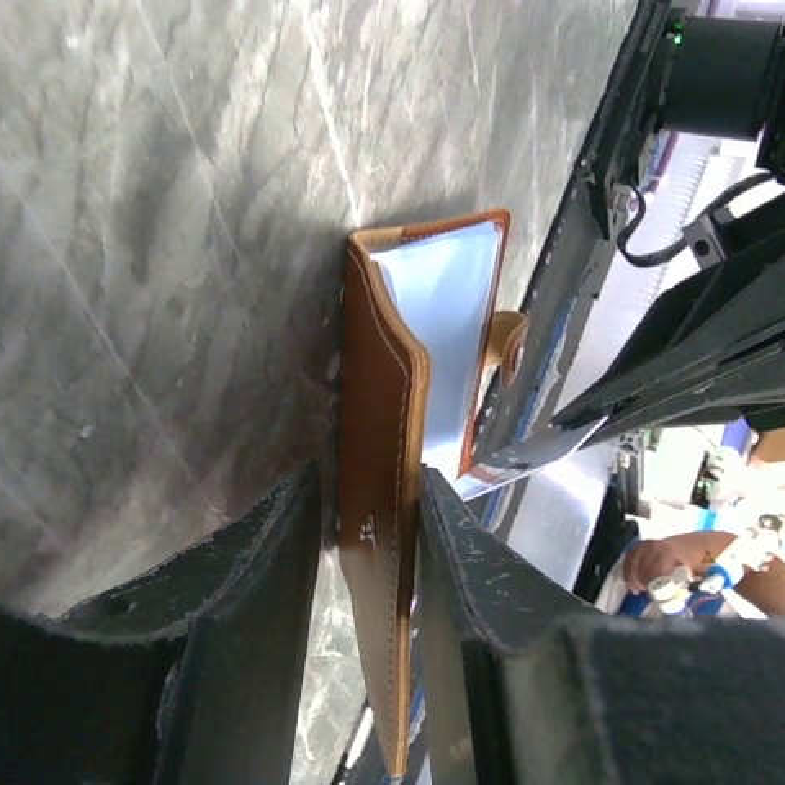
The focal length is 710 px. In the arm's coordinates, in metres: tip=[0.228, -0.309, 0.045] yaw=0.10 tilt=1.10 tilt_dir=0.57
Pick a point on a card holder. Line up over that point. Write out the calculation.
Card holder: at (447, 326)
Going straight down, the gripper lands at: (231, 434)
Error right in the picture ≈ 0.086 m
Error up in the picture ≈ 0.001 m
Picture right, in the arm's axes = (cos(yaw), sin(yaw)) = (cos(0.10), sin(0.10)) = (0.995, 0.100)
Picture up, in the arm's axes = (-sin(yaw), cos(yaw)) = (-0.100, 0.995)
Move = error right × picture right + error up × picture up = 0.086 × (0.995, 0.100) + 0.001 × (-0.100, 0.995) = (0.085, 0.010) m
Target = tip + move = (0.228, -0.309) + (0.085, 0.010) = (0.313, -0.299) m
Length of the move = √(0.085² + 0.010²) = 0.086 m
Already lined up (within 0.02 m)? 0.086 ≥ 0.02, so no
